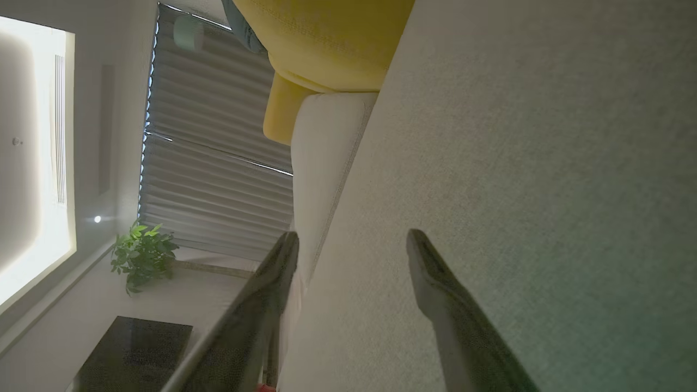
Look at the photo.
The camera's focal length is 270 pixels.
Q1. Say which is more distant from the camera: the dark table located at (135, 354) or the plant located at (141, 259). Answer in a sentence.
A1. Of the dark table located at (135, 354) and the plant located at (141, 259), the one farther from the camera is the plant.

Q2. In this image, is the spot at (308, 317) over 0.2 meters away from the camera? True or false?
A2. true

